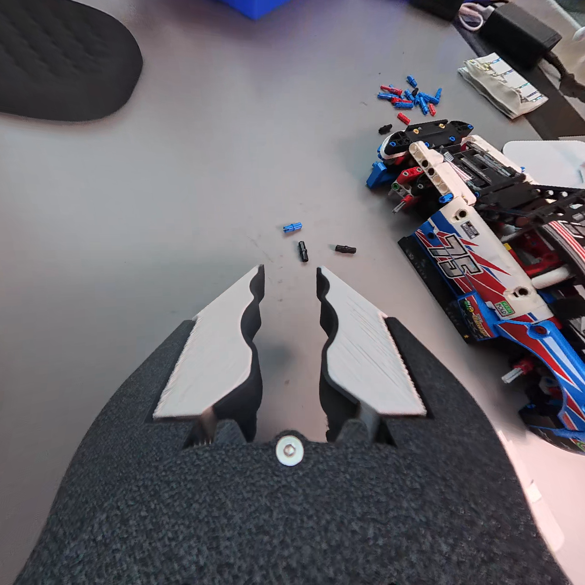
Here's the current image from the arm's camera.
<question>please estimate depth for the black padded cushion at (60, 57)
A: 306 millimetres B: 192 millimetres C: 488 millimetres D: 121 millimetres</question>
<answer>B</answer>
<question>From the camera, how far is the black power brick at (519, 31)?
A: 559 millimetres B: 361 millimetres</question>
<answer>B</answer>
<question>Estimate how far from the lens the partly built toy race car at (494, 262) is.
A: 64 millimetres B: 165 millimetres C: 103 millimetres</question>
<answer>B</answer>
<question>Is the grey table at (158, 205) nearer to the point the photo was taken from than the spot at pixel (232, 320)?
A: Yes B: No</question>
<answer>B</answer>
<question>distance the folded booklet at (503, 83) and the grey table at (158, 205)
A: 431 millimetres B: 258 millimetres</question>
<answer>A</answer>
